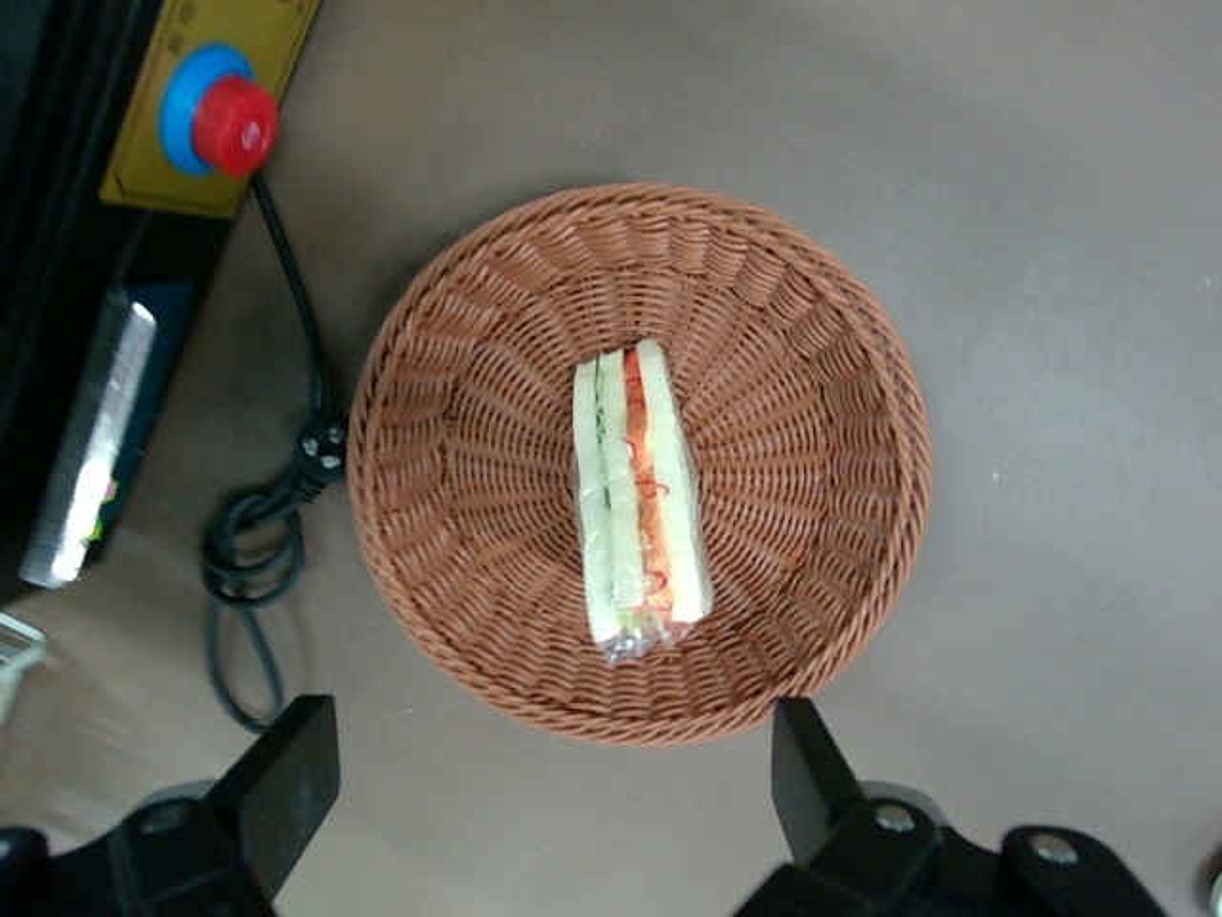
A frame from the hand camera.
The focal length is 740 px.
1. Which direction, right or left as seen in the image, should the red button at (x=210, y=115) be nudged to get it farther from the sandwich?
left
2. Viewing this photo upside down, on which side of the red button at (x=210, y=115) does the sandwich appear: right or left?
left
